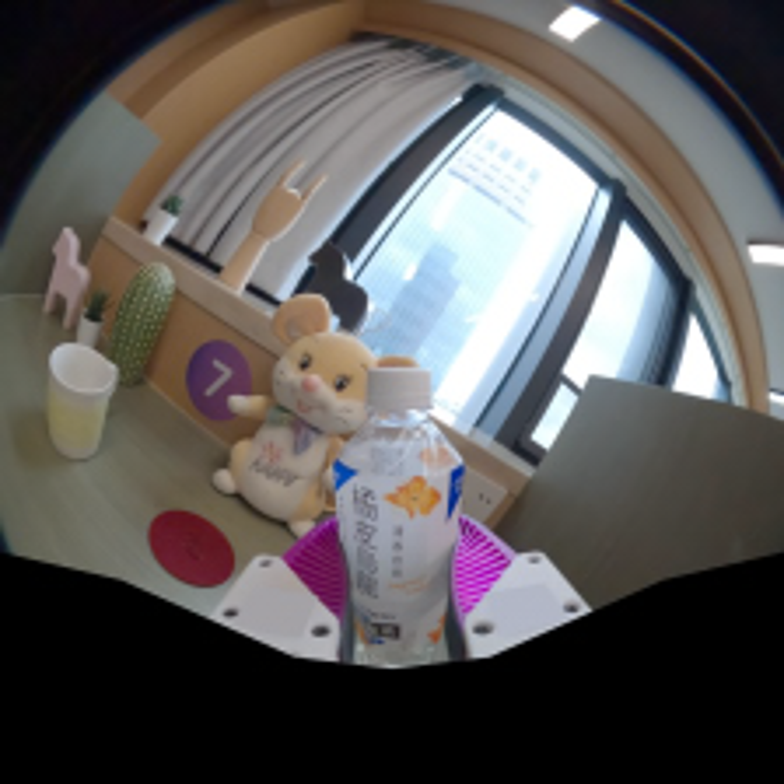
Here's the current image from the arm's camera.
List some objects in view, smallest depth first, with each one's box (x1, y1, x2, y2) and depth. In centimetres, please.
red round coaster: [147, 511, 234, 588], 20.4 cm
plush mouse toy: [214, 294, 416, 539], 31.7 cm
purple round sign: [186, 340, 252, 420], 39.3 cm
wooden hand sculpture: [220, 161, 326, 294], 45.5 cm
black animal figurine: [294, 242, 368, 332], 45.6 cm

